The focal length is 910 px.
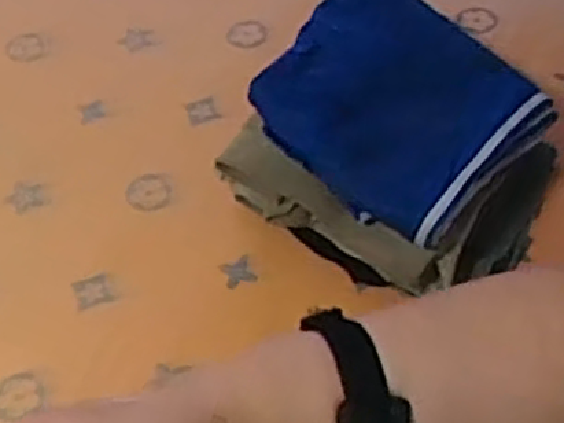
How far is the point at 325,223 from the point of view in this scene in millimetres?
970

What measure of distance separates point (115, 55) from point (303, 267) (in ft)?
1.455

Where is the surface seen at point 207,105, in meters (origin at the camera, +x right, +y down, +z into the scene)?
(-0.097, -0.140, 1.204)

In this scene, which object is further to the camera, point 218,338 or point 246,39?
point 246,39

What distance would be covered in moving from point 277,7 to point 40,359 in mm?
587

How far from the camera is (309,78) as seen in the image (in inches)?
38.76

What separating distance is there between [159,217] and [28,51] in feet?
1.175

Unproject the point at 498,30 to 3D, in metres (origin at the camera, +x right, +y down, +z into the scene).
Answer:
(0.296, -0.246, 1.228)

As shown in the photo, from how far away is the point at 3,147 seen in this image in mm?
1202

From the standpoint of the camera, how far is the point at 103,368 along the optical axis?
1022 millimetres

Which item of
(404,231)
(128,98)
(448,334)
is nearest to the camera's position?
(448,334)

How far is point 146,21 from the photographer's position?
1.309 metres

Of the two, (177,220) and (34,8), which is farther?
(34,8)

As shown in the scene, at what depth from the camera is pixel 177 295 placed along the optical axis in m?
1.063

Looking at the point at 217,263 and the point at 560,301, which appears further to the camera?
the point at 217,263

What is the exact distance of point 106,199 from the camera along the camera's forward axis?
3.748ft

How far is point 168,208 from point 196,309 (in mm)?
147

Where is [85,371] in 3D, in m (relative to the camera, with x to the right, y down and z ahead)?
(-0.215, 0.175, 1.022)

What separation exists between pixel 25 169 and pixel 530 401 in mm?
876

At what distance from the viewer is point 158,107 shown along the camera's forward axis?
1215mm

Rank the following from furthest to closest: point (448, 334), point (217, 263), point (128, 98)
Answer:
point (128, 98)
point (217, 263)
point (448, 334)

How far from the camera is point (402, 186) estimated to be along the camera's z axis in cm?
94.7

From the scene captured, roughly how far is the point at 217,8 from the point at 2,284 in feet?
1.632
